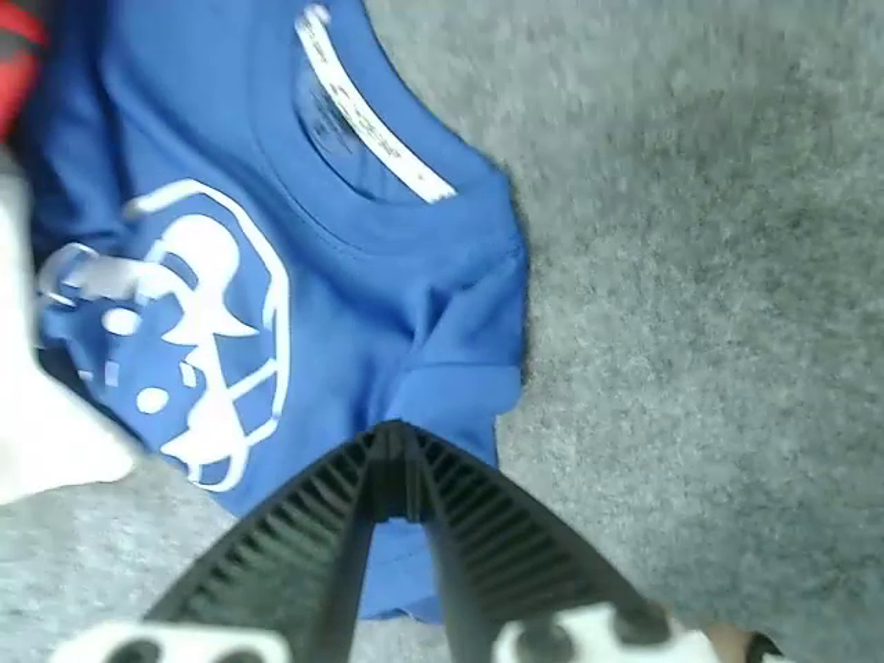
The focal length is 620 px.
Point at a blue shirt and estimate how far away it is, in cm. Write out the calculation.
Position in the image: (361, 278)
Edge pixels: (37, 257), (524, 257)
Size in pixels = 524 - 37 = 487 px
Actual size ~ 19.3 cm
Distance = focal length * actual size / size in pixels = 620 * 19.3 / 487 = 24.6 cm
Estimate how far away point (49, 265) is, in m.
0.25
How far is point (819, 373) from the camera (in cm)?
23.1
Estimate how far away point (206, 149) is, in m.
0.26
